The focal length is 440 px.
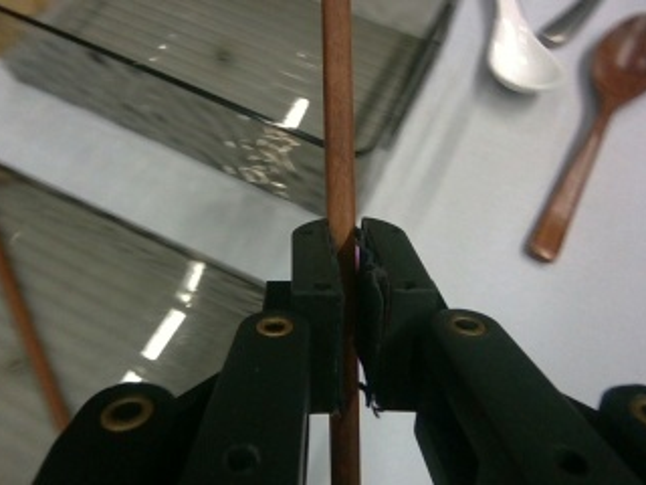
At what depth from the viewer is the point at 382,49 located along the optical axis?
297 millimetres

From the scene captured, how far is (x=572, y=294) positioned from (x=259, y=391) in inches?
9.04

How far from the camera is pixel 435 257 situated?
0.24 metres

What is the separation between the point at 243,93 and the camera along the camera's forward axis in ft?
0.93

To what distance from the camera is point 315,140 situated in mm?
184

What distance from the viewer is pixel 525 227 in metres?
0.25

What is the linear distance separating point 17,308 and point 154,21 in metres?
0.21

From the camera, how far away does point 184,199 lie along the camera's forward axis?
256 mm

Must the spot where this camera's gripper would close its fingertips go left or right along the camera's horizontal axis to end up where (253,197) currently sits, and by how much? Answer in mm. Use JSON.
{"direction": "left", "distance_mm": 46}

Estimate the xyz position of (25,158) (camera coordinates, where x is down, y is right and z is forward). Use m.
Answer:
(-0.053, -0.187, 0.264)

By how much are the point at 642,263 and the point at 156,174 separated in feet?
0.92

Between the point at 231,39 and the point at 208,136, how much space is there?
0.359 ft

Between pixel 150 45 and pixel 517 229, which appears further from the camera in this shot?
pixel 150 45

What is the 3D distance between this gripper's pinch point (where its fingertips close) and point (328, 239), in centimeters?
1.7

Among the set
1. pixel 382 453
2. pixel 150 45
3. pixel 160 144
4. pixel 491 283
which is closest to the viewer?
pixel 382 453

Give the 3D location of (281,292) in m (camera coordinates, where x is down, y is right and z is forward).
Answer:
(0.010, -0.009, 0.091)

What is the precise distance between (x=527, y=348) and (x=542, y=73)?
169 mm

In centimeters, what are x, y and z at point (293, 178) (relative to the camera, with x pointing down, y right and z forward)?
(-3.3, -1.5, 22.5)

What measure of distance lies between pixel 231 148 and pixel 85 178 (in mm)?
102

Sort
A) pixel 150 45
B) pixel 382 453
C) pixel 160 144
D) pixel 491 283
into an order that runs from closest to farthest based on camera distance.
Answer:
pixel 382 453
pixel 491 283
pixel 160 144
pixel 150 45

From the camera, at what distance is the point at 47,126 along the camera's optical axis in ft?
0.89

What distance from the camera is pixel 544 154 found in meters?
0.27

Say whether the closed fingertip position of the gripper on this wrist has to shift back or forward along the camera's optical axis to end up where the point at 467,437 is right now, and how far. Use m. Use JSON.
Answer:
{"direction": "back", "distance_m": 0.053}

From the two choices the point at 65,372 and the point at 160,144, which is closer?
the point at 65,372

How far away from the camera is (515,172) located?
10.44 inches

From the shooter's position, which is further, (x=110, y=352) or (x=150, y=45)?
(x=150, y=45)

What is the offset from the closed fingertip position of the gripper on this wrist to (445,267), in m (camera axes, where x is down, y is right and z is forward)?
(0.006, 0.062, 0.130)
